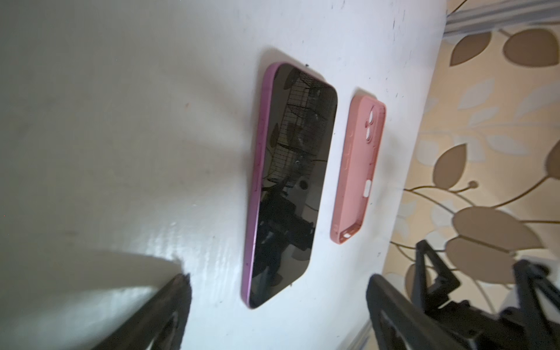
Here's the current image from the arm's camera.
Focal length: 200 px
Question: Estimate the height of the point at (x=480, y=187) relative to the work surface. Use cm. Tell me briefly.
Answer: It's 13.3 centimeters up.

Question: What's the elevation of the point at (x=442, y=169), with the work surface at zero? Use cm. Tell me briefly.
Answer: Its height is 6.0 centimeters.

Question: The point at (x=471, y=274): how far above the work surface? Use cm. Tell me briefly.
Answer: Its height is 15.6 centimeters.

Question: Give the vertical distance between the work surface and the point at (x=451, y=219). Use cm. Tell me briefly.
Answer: It's 10.1 centimeters up.

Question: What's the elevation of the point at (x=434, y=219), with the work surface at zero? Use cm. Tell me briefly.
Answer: Its height is 6.9 centimeters.

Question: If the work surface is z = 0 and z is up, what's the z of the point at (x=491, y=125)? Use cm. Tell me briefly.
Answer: It's 12.3 centimeters up.

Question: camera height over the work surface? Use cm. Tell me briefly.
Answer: It's 8.9 centimeters up.

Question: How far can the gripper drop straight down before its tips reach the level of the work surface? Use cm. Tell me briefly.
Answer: I'd estimate 3.7 centimeters.

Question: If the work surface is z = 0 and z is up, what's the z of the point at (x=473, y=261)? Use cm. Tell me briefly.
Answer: Its height is 15.4 centimeters.

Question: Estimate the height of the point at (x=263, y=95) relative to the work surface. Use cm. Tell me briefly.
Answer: It's 0.0 centimeters up.

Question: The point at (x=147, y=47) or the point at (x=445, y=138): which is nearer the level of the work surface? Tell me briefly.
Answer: It's the point at (x=147, y=47).

